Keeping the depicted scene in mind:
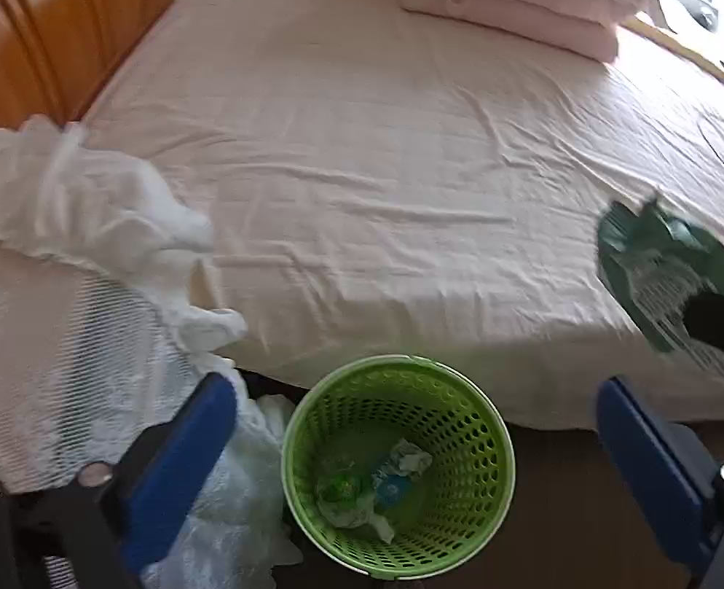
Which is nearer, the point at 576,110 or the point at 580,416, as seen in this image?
the point at 580,416

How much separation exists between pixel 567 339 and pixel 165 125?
0.74 meters

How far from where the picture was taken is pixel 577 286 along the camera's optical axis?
25.33 inches

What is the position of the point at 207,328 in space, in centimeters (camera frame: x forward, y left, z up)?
(33.7, 12.0, -2.7)

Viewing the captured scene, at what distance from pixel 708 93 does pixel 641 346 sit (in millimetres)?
1214

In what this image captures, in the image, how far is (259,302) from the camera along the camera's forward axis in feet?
1.93

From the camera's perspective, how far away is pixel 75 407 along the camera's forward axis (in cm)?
20.7

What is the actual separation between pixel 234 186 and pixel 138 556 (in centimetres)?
64.2

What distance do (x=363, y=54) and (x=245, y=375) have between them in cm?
68.7

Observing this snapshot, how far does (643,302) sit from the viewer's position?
13.5cm

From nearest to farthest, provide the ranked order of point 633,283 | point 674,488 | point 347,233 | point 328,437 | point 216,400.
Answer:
1. point 674,488
2. point 216,400
3. point 633,283
4. point 347,233
5. point 328,437

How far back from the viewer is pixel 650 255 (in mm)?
125

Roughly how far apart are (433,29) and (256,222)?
0.70 meters

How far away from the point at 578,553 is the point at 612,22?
4.643 feet

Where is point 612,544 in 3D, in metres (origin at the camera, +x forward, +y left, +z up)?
(0.922, -0.635, -0.682)

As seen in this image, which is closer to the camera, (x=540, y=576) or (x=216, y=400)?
(x=216, y=400)

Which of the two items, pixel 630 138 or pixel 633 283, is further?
pixel 630 138

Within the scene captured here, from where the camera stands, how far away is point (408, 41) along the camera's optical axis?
91.2cm

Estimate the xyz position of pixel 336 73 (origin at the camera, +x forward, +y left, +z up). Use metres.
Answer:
(0.818, 0.059, 0.436)

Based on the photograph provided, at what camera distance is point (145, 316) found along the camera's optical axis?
0.855ft

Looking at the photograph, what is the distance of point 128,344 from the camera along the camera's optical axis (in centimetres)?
24.3

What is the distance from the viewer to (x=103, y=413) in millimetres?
218

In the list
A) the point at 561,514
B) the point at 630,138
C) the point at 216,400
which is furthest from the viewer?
the point at 561,514
